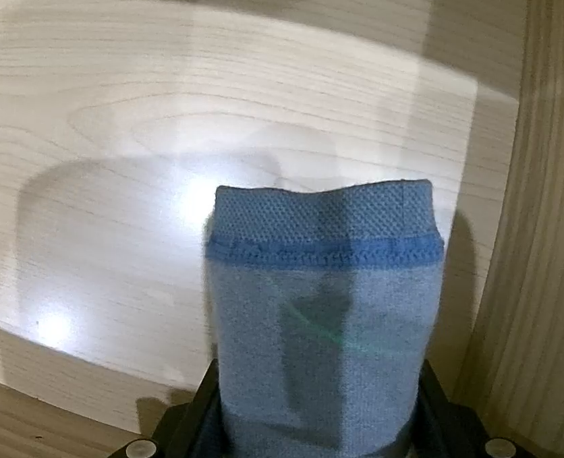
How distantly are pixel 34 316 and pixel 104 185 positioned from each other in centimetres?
5.5

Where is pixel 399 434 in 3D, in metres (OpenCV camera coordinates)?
(0.026, 0.046, 0.083)

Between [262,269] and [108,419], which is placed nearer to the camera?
[262,269]

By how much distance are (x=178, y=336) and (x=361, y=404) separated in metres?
0.07

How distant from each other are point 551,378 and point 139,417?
13.3 centimetres

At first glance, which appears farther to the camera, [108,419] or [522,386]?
[108,419]

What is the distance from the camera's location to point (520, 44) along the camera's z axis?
134 millimetres

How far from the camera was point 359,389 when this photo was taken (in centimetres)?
7.8

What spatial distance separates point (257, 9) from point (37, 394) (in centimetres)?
16.3

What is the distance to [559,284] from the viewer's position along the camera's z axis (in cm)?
9.5

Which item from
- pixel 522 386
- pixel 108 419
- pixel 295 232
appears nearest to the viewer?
pixel 295 232

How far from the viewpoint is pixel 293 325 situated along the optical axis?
3.02 inches

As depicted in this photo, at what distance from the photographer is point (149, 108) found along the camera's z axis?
5.22 inches

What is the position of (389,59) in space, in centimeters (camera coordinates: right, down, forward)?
(3.6, -6.0, 13.3)

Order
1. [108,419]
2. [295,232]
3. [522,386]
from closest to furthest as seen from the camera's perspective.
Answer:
[295,232] < [522,386] < [108,419]

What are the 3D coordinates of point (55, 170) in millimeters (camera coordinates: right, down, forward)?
(-81, -22, 132)

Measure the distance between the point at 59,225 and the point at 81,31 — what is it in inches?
2.88

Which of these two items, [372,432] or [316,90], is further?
[316,90]

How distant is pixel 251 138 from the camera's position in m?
0.13

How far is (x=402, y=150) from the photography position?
13.3 centimetres

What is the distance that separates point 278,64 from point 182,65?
1.29 inches

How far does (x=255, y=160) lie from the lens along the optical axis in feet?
0.44

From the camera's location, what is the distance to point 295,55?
13.3cm
